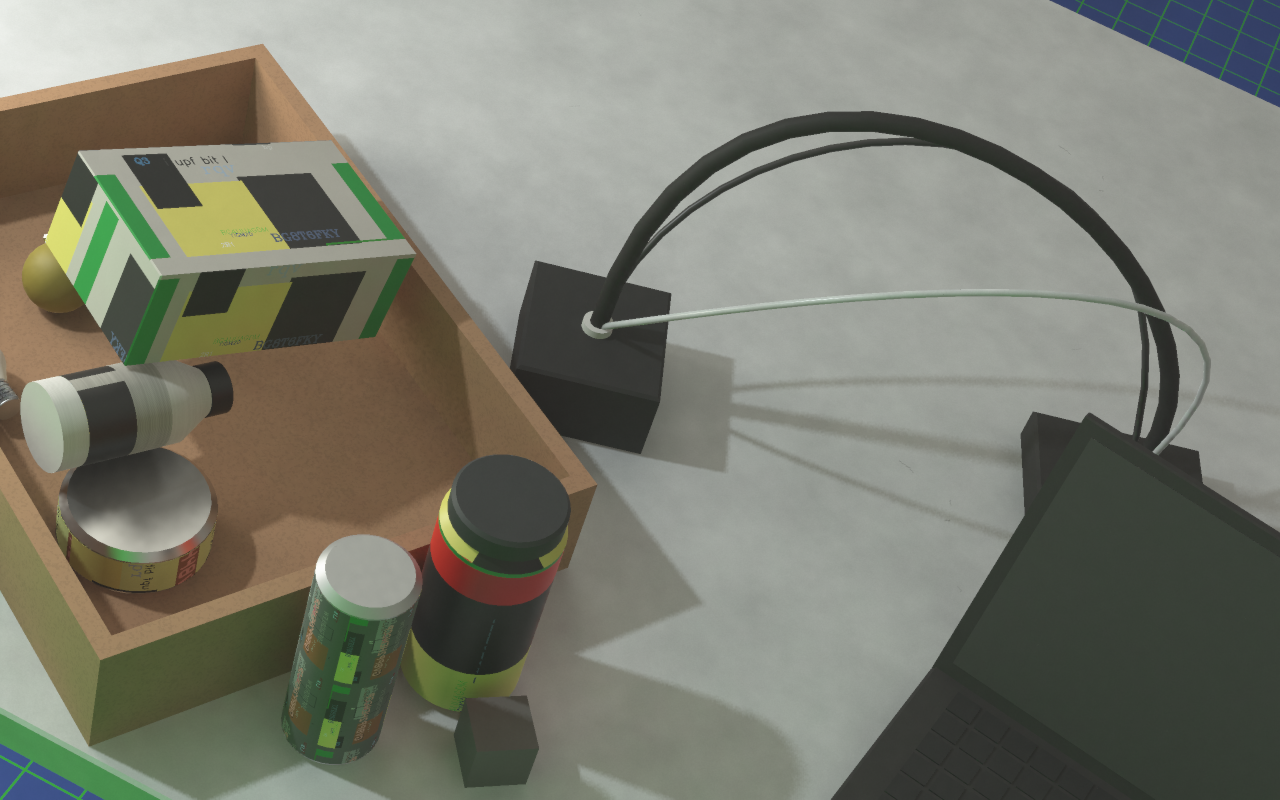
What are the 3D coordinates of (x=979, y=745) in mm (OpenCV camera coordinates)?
(193, 197, 1300)

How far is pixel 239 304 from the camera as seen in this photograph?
4.101ft

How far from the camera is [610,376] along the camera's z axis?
4.506 ft

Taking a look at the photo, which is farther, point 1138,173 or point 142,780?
point 1138,173

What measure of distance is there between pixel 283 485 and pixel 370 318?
109mm

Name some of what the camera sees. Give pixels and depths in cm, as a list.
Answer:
- box [226,248]: 123.5 cm
- jar [486,580]: 115.6 cm

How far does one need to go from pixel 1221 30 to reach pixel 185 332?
2.597 metres

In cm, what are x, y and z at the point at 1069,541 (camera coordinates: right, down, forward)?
(23.9, 7.9, 127.0)

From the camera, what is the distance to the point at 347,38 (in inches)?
63.51

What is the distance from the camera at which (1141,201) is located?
171.4cm

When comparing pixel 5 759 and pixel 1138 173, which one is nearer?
pixel 1138 173

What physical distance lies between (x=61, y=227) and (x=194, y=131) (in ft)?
0.747

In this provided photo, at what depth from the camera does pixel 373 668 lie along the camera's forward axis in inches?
44.80

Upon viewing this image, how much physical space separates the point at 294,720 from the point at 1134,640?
463 millimetres

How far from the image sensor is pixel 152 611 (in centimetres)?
123.4

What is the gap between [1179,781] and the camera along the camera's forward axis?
1.284 meters

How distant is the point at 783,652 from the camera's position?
1.328 meters

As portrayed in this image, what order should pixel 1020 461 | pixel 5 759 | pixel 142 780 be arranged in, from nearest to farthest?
pixel 142 780
pixel 1020 461
pixel 5 759
